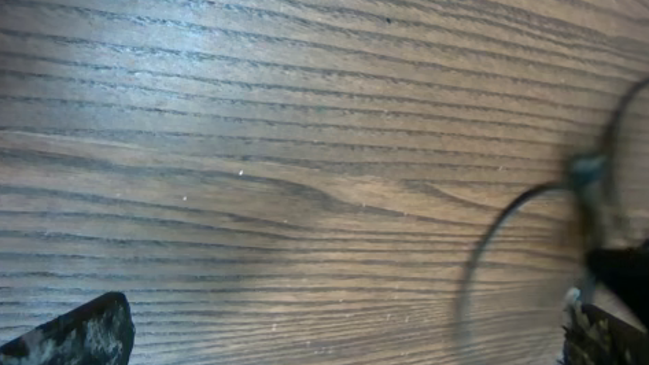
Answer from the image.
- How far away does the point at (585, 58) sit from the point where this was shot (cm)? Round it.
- The camera is 23 centimeters from the point at (585, 58).
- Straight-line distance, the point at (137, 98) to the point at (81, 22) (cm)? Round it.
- Straight line: 2 centimeters.
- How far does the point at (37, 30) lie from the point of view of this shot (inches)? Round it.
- The camera is 4 inches from the point at (37, 30).
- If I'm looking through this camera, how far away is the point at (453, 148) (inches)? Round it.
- About 8 inches.
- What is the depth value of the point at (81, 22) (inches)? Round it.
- Its depth is about 5 inches.
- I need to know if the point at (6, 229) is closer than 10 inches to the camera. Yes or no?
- yes
